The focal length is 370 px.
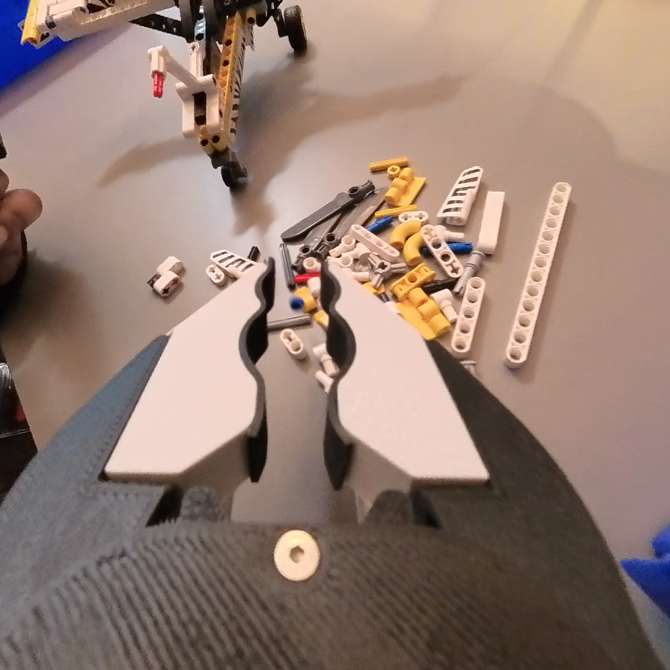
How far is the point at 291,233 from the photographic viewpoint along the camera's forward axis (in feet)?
0.716

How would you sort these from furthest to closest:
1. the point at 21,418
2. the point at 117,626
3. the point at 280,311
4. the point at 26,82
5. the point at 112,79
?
the point at 26,82
the point at 112,79
the point at 21,418
the point at 280,311
the point at 117,626

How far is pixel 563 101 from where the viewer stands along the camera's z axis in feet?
0.746

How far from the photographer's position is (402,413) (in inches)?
3.07

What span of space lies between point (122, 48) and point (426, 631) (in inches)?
22.43

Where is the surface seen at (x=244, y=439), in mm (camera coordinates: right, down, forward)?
(-17, 19, 70)

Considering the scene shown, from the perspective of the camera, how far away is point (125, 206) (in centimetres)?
26.2

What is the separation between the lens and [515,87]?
0.241m

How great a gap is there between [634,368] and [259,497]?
160 mm

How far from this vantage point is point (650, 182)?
19.5 cm

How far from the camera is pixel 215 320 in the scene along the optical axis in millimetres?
97

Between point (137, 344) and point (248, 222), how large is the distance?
3.98 inches

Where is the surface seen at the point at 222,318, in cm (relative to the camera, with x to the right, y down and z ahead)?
(-3.1, -0.5, 9.8)

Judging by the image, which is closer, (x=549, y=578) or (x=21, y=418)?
(x=549, y=578)

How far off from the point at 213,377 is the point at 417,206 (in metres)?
0.168

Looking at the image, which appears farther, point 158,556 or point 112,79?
point 112,79

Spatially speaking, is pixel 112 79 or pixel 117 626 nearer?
pixel 117 626

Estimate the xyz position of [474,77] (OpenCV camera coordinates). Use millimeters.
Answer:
(95, -179, 252)

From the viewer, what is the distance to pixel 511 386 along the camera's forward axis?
0.546ft

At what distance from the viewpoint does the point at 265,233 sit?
0.744ft

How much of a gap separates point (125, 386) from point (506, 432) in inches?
3.04

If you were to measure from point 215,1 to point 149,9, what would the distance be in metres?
0.065

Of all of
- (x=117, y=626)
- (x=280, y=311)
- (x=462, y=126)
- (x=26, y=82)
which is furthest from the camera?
(x=26, y=82)
